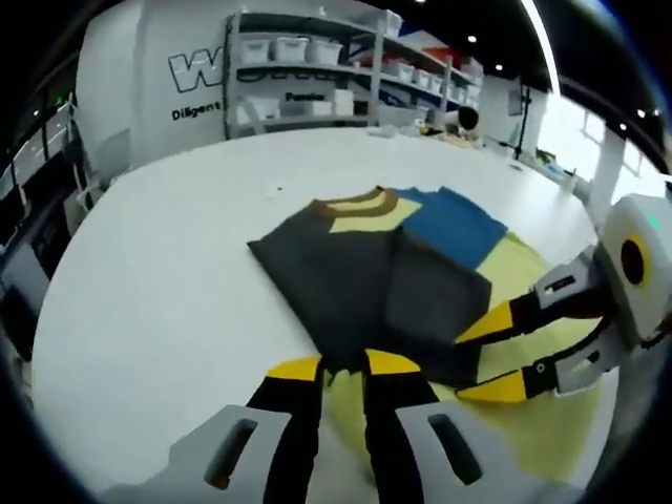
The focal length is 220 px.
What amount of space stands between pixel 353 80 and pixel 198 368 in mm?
3221

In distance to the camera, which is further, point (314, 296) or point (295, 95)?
point (295, 95)

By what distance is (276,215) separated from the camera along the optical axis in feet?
0.90

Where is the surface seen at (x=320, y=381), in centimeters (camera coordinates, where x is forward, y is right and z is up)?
(8.6, -0.9, -5.7)

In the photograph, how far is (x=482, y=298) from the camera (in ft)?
0.56

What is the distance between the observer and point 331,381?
0.389ft

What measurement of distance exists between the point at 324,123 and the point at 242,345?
2855 millimetres

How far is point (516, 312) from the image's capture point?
11.5cm

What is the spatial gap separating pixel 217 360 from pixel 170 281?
0.11 metres

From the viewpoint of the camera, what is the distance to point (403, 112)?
45.40 inches

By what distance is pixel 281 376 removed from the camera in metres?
0.08

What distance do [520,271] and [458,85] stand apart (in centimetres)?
501.7

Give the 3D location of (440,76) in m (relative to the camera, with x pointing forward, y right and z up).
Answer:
(2.699, 1.750, 3.064)

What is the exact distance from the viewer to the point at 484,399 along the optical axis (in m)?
0.09

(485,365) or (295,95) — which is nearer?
(485,365)

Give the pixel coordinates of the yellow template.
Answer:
(546,421)

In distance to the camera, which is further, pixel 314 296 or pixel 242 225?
pixel 242 225

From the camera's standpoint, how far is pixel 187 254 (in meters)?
0.20
